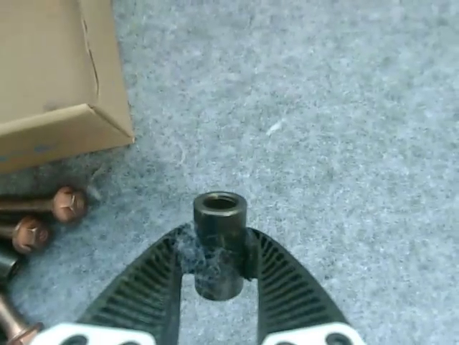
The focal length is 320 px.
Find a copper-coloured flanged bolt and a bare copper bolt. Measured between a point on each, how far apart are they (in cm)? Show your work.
Copper-coloured flanged bolt: at (29, 236), depth ≈ 16.5 cm
Bare copper bolt: at (67, 206), depth ≈ 16.7 cm
Offset across the image ≈ 2.4 cm
Depth offset = 16.7 − 16.5 = 0.2 cm
Distance = √(offset across the image² + depth offset²) = √(2.4² + 0.2²) = 2.4 cm
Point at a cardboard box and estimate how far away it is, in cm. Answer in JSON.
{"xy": [80, 75], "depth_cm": 19.1}
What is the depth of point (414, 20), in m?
0.196
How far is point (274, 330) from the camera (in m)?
0.079
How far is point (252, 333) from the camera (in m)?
0.171
